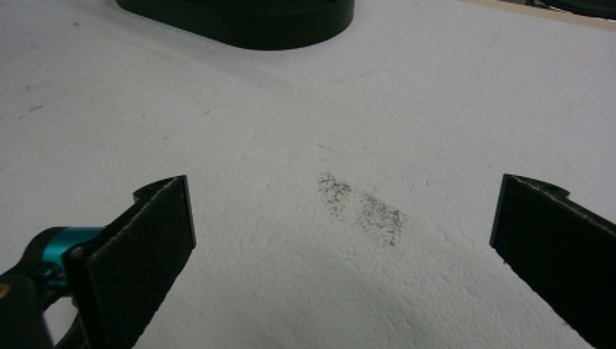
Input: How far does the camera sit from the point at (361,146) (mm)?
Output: 193 mm
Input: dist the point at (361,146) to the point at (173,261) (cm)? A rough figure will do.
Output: 14 cm
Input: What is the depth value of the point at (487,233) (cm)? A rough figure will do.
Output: 15 cm
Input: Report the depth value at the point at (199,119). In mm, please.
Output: 211 mm
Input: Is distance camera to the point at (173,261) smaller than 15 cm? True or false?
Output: true
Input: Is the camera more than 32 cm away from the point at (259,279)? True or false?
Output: false
